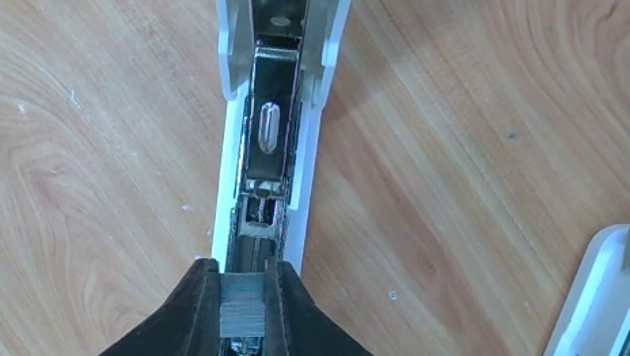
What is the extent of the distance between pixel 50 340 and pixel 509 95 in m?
0.177

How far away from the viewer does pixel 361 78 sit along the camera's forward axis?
7.67 inches

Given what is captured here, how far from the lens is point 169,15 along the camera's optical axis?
189mm

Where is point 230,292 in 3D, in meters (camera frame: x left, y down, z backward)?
(0.023, 0.031, -0.154)

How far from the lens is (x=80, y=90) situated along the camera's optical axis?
0.189 meters

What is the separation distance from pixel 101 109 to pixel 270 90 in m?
0.071

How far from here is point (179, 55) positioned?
19.0 cm

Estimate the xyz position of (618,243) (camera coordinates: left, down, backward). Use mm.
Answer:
(-93, 21, -193)

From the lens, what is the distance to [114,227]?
193 millimetres

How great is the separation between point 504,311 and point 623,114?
0.074 metres

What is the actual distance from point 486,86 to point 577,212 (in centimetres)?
5.1

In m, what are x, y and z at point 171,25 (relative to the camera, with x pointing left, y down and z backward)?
(0.047, -0.050, -0.189)

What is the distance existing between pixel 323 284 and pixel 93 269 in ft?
0.263

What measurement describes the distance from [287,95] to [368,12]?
0.183 ft

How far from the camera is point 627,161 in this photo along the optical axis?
0.663 ft

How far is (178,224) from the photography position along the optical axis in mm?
195

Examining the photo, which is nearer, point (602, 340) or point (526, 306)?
point (602, 340)

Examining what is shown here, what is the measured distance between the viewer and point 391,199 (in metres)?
0.198

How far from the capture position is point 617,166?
0.202 m
